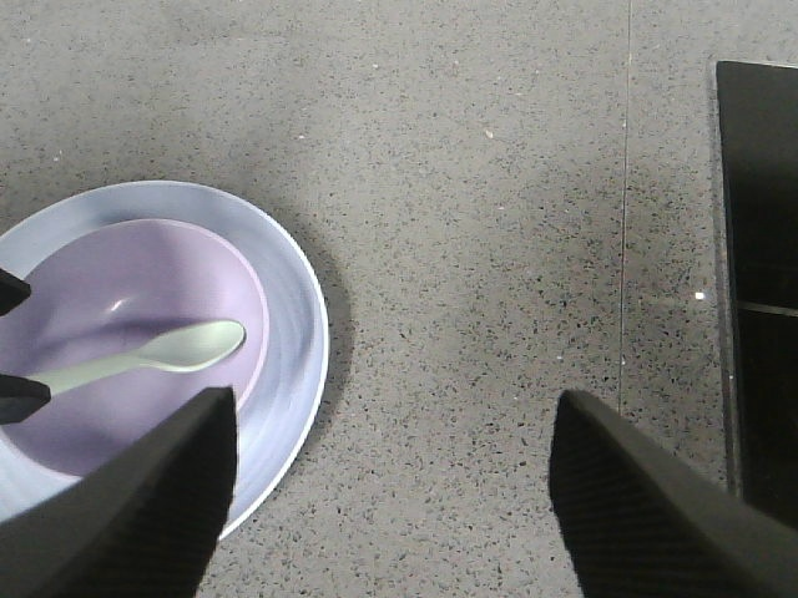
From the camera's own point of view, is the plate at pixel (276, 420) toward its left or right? left
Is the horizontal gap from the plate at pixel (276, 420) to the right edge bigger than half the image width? yes
